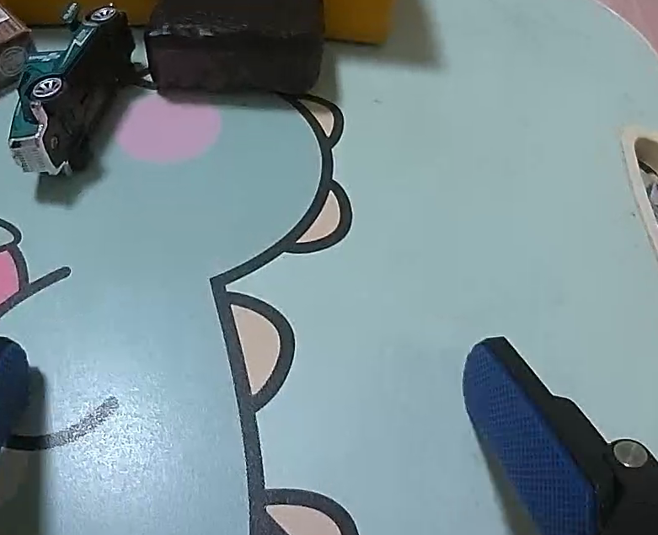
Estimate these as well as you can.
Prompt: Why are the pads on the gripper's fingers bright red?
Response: They aren't red; they're blue.

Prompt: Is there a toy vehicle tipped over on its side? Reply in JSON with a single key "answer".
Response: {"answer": "yes"}

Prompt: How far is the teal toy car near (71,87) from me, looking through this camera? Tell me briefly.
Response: Looks like 5.0 inches.

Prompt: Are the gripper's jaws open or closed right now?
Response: Open, with jaws apart

